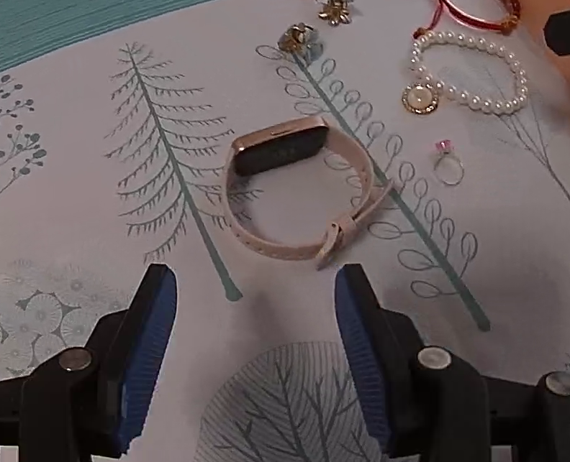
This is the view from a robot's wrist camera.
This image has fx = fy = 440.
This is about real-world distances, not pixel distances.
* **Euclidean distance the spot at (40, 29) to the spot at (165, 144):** 142 millimeters
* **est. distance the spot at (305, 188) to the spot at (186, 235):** 58 millimeters
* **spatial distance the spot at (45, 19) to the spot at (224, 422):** 273 millimeters
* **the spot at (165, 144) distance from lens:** 210 millimeters
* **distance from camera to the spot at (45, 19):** 246 millimeters
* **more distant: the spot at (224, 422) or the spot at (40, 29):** The spot at (40, 29)
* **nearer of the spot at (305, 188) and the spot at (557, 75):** The spot at (305, 188)
